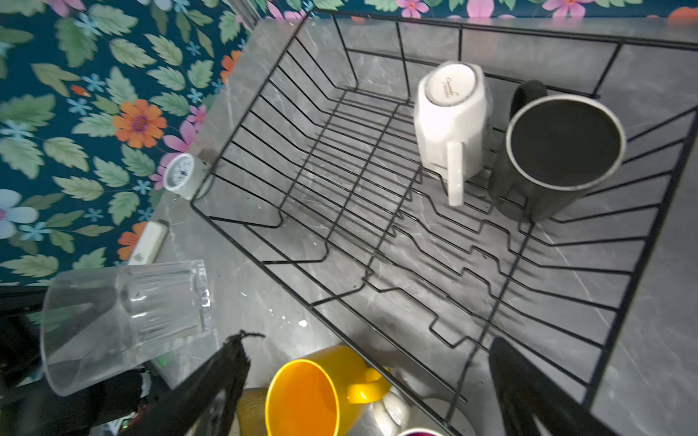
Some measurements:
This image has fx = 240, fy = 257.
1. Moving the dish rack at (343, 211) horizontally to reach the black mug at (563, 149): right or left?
Right.
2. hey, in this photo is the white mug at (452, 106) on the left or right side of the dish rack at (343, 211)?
Right.
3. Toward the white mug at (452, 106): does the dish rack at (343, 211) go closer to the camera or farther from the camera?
Closer.
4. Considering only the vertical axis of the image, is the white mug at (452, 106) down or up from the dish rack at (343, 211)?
Up.
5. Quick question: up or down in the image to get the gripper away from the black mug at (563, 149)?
Down.
